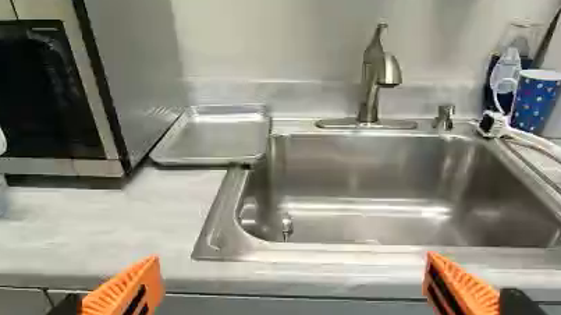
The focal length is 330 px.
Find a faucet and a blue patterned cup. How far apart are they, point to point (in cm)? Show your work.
Faucet: at (380, 71), depth ~ 60.7 cm
Blue patterned cup: at (538, 89), depth ~ 72.9 cm
Gap in the image plane ~ 38.2 cm
Depth gap = 72.9 - 60.7 = 12.2 cm
Straight-line distance = sqrt(gap in the image plane**2 + depth gap**2) = sqrt(38.2**2 + 12.2**2) = 40.1 cm
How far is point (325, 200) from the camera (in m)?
0.896
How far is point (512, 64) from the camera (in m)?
0.790
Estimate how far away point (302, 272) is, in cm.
45.0
